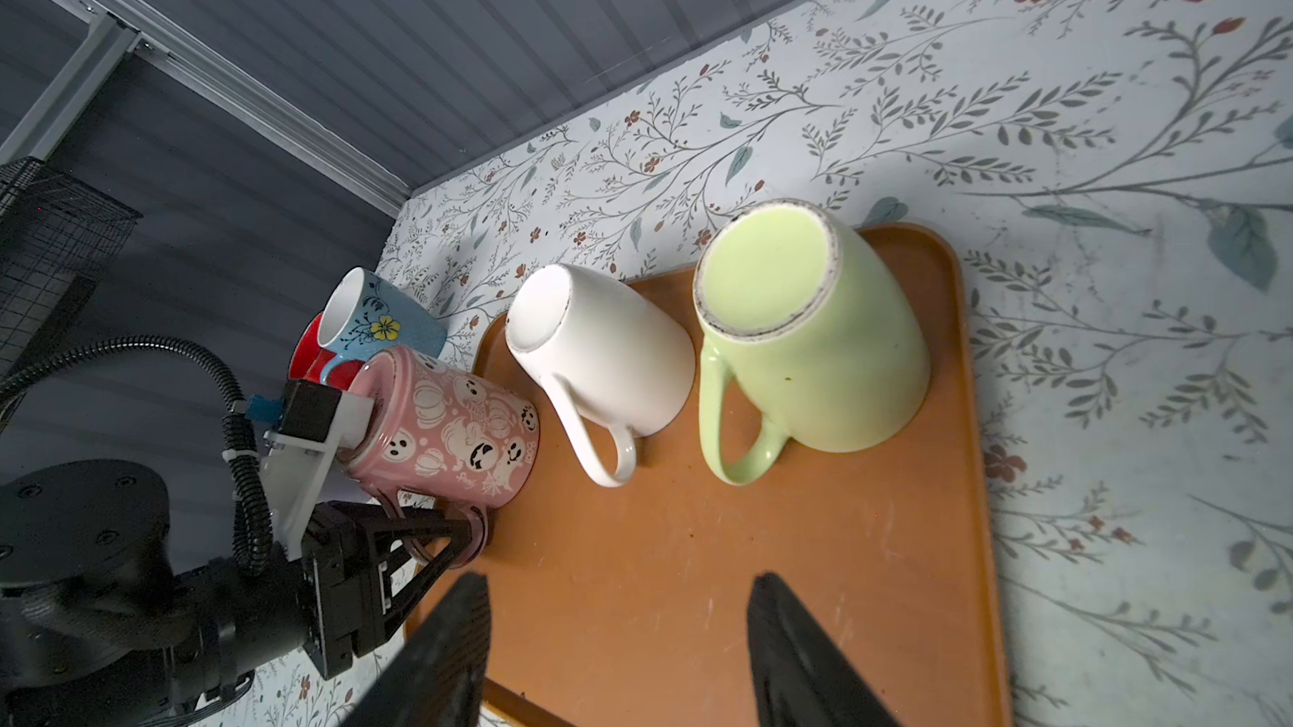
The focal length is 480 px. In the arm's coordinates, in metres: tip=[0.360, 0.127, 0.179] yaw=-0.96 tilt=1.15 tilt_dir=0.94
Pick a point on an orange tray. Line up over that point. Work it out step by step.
Orange tray: at (622, 574)
Spot straight below the gripper: (850, 637)
Error right in the image ≈ -0.122 m
Error up in the image ≈ 0.033 m
Image right, in the arm's axes = (cos(yaw), sin(yaw)) = (cos(-0.96), sin(-0.96)) = (0.574, -0.819)
Image up, in the arm's axes = (-sin(yaw), cos(yaw)) = (0.819, 0.574)
Move = error right × image right + error up × image up = -0.122 × (0.574, -0.819) + 0.033 × (0.819, 0.574) = (-0.043, 0.119) m
Target = tip + move = (0.360, 0.127) + (-0.043, 0.119) = (0.317, 0.246) m
Distance to move = √((-0.043)² + 0.119²) = 0.127 m
Lined up already (within 0.02 m)? 0.127 ≥ 0.02, so no
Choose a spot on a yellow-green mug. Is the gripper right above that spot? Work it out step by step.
Yellow-green mug: at (803, 308)
Spot straight below the gripper: (850, 637)
Error right in the image ≈ 0.033 m, ignoring height (the point only appears left of the landing spot because of the viewpoint)
Error up in the image ≈ 0.084 m
Image right, in the arm's axes = (cos(yaw), sin(yaw)) = (cos(-0.96), sin(-0.96)) = (0.574, -0.819)
Image up, in the arm's axes = (-sin(yaw), cos(yaw)) = (0.819, 0.574)
Move = error right × image right + error up × image up = 0.033 × (0.574, -0.819) + 0.084 × (0.819, 0.574) = (0.088, 0.021) m
Target = tip + move = (0.360, 0.127) + (0.088, 0.021) = (0.448, 0.148) m
Distance to move = √(0.088² + 0.021²) = 0.090 m
Lined up (within 0.02 m)? 0.090 ≥ 0.02, so no
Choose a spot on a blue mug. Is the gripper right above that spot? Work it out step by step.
Blue mug: at (374, 318)
Spot straight below the gripper: (850, 637)
Error right in the image ≈ -0.355 m
Error up in the image ≈ 0.250 m
Image right, in the arm's axes = (cos(yaw), sin(yaw)) = (cos(-0.96), sin(-0.96)) = (0.574, -0.819)
Image up, in the arm's axes = (-sin(yaw), cos(yaw)) = (0.819, 0.574)
Move = error right × image right + error up × image up = -0.355 × (0.574, -0.819) + 0.250 × (0.819, 0.574) = (0.001, 0.434) m
Target = tip + move = (0.360, 0.127) + (0.001, 0.434) = (0.361, 0.561) m
Distance to move = √(0.001² + 0.434²) = 0.434 m
Lined up (within 0.02 m)? 0.434 ≥ 0.02, so no
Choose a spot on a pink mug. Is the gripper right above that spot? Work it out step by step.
Pink mug: at (451, 443)
Spot straight below the gripper: (850, 637)
Error right in the image ≈ -0.213 m
Error up in the image ≈ 0.106 m
Image right, in the arm's axes = (cos(yaw), sin(yaw)) = (cos(-0.96), sin(-0.96)) = (0.574, -0.819)
Image up, in the arm's axes = (-sin(yaw), cos(yaw)) = (0.819, 0.574)
Move = error right × image right + error up × image up = -0.213 × (0.574, -0.819) + 0.106 × (0.819, 0.574) = (-0.035, 0.235) m
Target = tip + move = (0.360, 0.127) + (-0.035, 0.235) = (0.325, 0.362) m
Distance to move = √((-0.035)² + 0.235²) = 0.238 m
Lined up (within 0.02 m)? 0.238 ≥ 0.02, so no
